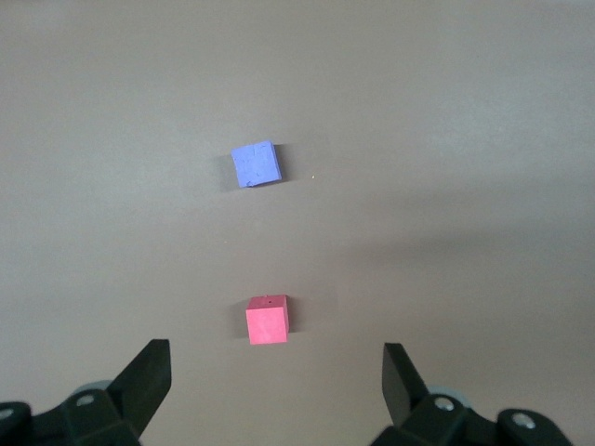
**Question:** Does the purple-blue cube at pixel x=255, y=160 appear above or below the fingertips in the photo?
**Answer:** In the photo, the purple-blue cube at pixel x=255, y=160 is above the fingertips.

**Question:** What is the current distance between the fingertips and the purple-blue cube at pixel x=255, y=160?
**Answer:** That's about 41.6cm.

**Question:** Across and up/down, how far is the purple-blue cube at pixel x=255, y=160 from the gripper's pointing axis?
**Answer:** Shift 5.8cm to the left and 12.9cm up.

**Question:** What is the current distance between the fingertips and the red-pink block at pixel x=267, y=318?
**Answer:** That's about 42.0cm.

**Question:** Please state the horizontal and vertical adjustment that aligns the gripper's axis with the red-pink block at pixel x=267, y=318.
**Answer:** Go 4.3cm to the left and 11.9cm down.

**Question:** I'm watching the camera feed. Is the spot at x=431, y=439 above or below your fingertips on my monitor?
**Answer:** The spot at x=431, y=439 appears below the fingertips in the photo.

